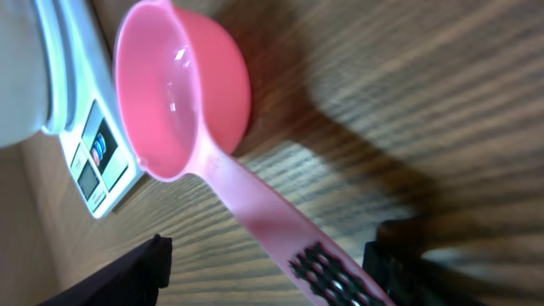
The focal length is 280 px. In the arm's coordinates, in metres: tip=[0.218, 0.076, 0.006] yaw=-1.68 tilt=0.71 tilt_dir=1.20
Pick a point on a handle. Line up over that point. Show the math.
Handle: at (284, 230)
Where the gripper would land: (309, 224)
Error right in the image: about 0.014 m (as if seen from straight overhead; perspective puts the point's pixel left of the landing spot)
Error up in the image: about 0.020 m (as if seen from straight overhead; perspective puts the point's pixel below the landing spot)
Image right, in the arm's axes = (cos(yaw), sin(yaw)) = (cos(-1.68), sin(-1.68)) = (-0.109, -0.994)
Image up, in the arm's axes = (-sin(yaw), cos(yaw)) = (0.994, -0.109)
Move = error right * image right + error up * image up = 0.014 * (-0.109, -0.994) + 0.020 * (0.994, -0.109) = (0.018, -0.016) m
New position = tip + move = (0.218, 0.076) + (0.018, -0.016) = (0.236, 0.060) m
Length of the move = sqrt(0.018^2 + (-0.016)^2) = 0.024 m
Lined up before moving (within 0.02 m)? 0.024 >= 0.02, so no
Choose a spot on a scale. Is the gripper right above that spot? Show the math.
Scale: at (83, 120)
Where the gripper would land: (309, 224)
Error right in the image: about -0.204 m
Error up in the image: about 0.026 m
Image right, in the arm's axes = (cos(yaw), sin(yaw)) = (cos(-1.68), sin(-1.68)) = (-0.109, -0.994)
Image up, in the arm's axes = (-sin(yaw), cos(yaw)) = (0.994, -0.109)
Move = error right * image right + error up * image up = -0.204 * (-0.109, -0.994) + 0.026 * (0.994, -0.109) = (0.048, 0.200) m
New position = tip + move = (0.218, 0.076) + (0.048, 0.200) = (0.266, 0.276) m
Length of the move = sqrt(0.048^2 + 0.200^2) = 0.206 m
Lined up (within 0.02 m)? 0.206 >= 0.02, so no
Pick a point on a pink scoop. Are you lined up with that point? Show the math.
Pink scoop: at (182, 82)
Where the gripper would land: (309, 224)
Error right in the image: about -0.061 m
Error up in the image: about 0.057 m
Image right, in the arm's axes = (cos(yaw), sin(yaw)) = (cos(-1.68), sin(-1.68)) = (-0.109, -0.994)
Image up, in the arm's axes = (-sin(yaw), cos(yaw)) = (0.994, -0.109)
Move = error right * image right + error up * image up = -0.061 * (-0.109, -0.994) + 0.057 * (0.994, -0.109) = (0.063, 0.054) m
New position = tip + move = (0.218, 0.076) + (0.063, 0.054) = (0.281, 0.130) m
Length of the move = sqrt(0.063^2 + 0.054^2) = 0.083 m
Lined up (within 0.02 m)? 0.083 >= 0.02, so no
